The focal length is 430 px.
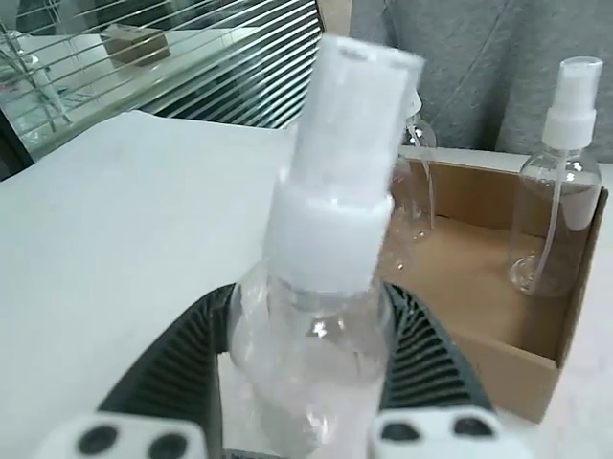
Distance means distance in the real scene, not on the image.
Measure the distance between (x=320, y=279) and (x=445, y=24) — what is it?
0.396 m

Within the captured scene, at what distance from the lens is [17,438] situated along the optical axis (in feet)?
0.929

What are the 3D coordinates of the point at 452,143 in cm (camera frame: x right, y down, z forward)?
(15.3, -9.6, 48.4)

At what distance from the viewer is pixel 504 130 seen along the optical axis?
43.0cm

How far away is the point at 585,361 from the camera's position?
0.248 m

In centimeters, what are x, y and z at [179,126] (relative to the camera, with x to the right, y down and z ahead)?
(-20.1, -15.3, 63.9)

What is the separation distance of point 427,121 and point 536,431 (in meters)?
0.352

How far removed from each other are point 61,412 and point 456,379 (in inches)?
11.86

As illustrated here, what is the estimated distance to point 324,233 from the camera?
0.093m

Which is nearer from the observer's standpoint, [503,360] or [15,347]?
[503,360]

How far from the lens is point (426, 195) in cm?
33.2

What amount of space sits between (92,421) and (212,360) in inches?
1.14

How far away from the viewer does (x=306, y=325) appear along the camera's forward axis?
109mm

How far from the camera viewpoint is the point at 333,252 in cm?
9.5

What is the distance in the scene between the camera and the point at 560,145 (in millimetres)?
224

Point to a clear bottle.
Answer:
(312,354)

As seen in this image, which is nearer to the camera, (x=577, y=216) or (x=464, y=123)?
(x=577, y=216)

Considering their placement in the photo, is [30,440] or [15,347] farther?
[15,347]
